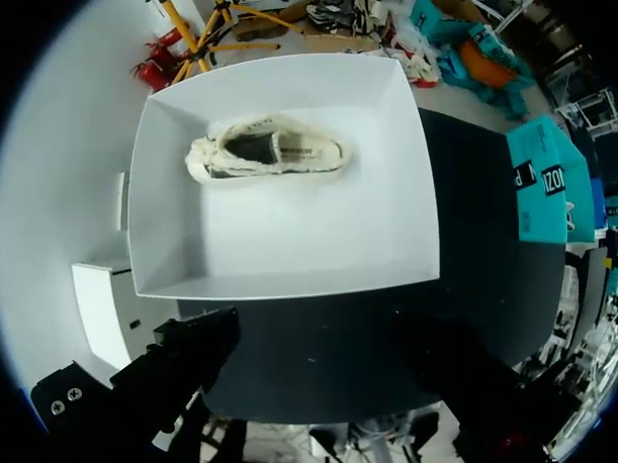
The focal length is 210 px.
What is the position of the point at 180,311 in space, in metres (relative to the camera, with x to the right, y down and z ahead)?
(-0.256, 0.157, 0.348)

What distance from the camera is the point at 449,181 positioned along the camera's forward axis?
1.120 ft

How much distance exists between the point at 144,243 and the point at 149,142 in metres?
0.151

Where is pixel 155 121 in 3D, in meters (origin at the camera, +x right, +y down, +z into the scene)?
(-0.242, -0.173, 0.237)

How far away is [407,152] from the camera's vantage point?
0.823 feet

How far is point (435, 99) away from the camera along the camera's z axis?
1117 millimetres

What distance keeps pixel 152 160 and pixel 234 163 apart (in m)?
0.136

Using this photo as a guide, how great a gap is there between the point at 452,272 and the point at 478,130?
340 mm

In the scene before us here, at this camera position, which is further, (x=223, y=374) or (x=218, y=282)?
(x=223, y=374)

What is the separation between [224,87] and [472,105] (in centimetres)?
187.3

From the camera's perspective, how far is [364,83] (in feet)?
0.855

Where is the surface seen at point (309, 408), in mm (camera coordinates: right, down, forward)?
(-3, 377, 340)

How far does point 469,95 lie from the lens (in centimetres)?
110.3

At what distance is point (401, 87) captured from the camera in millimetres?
224

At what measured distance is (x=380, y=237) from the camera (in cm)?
33.6

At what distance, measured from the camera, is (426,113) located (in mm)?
345

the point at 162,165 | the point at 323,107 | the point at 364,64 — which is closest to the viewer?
the point at 364,64

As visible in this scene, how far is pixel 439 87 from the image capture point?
1117 millimetres

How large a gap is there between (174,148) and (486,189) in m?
0.611

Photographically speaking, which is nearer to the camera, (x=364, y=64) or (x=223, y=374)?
(x=364, y=64)

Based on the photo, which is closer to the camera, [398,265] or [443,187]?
[398,265]

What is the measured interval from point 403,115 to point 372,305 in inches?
11.93

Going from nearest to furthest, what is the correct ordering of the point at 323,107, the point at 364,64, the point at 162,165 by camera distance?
the point at 364,64
the point at 162,165
the point at 323,107
